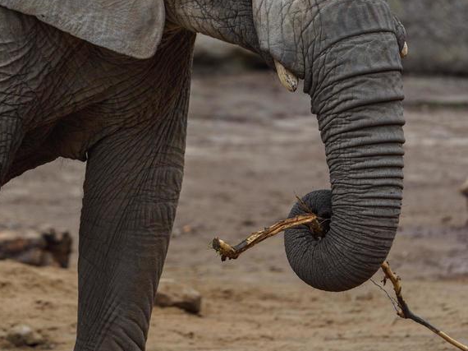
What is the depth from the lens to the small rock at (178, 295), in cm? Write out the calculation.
Opposite edges: (156, 292), (202, 302)
Actual span parallel to the image plane: about 27.2 cm
Apparent span = sqrt((202 - 156)^2 + (302 - 292)^2) = 47 px
Focal length: about 2770 px
Depth = focal length * actual span / apparent span = 2770 * 27.2 / 47 = 1603.1 cm
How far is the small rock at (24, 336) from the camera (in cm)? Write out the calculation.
Opposite edges: (5, 337), (48, 339)
Actual span parallel to the image plane: about 23.1 cm
Apparent span = sqrt((48 - 5)^2 + (339 - 337)^2) = 43 px
Depth = focal length * actual span / apparent span = 2770 * 23.1 / 43 = 1488.1 cm
